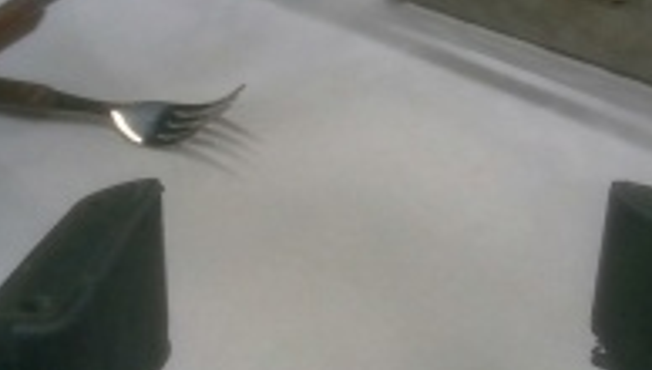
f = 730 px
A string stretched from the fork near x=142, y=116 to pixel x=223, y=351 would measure 0.12 m.
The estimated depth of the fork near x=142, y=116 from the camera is 0.30 m.
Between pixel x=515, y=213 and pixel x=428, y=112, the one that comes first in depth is pixel x=515, y=213.
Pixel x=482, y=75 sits 0.27 m from the camera.
